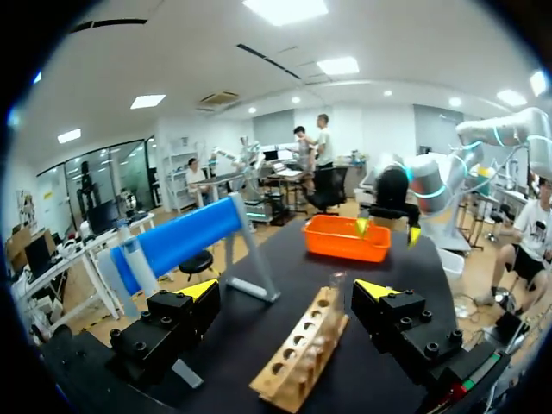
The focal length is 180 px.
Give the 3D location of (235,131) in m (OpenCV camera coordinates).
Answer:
(-1.676, -2.826, 5.516)

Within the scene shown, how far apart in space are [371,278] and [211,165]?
9.668 feet

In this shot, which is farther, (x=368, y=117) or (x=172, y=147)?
(x=368, y=117)

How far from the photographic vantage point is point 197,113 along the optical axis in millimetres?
4091

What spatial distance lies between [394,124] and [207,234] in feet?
17.710

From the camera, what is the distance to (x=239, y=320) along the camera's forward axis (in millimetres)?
371

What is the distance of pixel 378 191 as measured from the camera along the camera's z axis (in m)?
0.349

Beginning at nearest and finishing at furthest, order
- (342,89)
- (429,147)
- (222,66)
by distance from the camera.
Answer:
(222,66), (342,89), (429,147)

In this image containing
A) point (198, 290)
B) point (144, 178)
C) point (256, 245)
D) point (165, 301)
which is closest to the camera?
point (165, 301)

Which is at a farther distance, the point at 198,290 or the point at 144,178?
the point at 144,178

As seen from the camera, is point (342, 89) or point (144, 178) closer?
point (342, 89)

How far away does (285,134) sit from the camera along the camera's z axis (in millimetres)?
5577

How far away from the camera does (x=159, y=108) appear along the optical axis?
285.6 centimetres

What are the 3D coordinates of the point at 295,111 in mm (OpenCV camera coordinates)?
(326, -3310, 5146)

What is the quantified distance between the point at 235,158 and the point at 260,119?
3.921 m

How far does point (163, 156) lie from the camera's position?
3.692 m

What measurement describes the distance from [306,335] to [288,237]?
0.523 metres

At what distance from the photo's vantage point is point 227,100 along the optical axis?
3.668 meters

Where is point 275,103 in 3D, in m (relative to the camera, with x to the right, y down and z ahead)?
(-0.267, -3.130, 4.433)

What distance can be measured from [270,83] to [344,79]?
1.538 m

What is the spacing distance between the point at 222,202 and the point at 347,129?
514.9cm

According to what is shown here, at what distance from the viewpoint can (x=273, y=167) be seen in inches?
107.37

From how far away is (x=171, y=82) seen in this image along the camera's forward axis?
194.6 cm
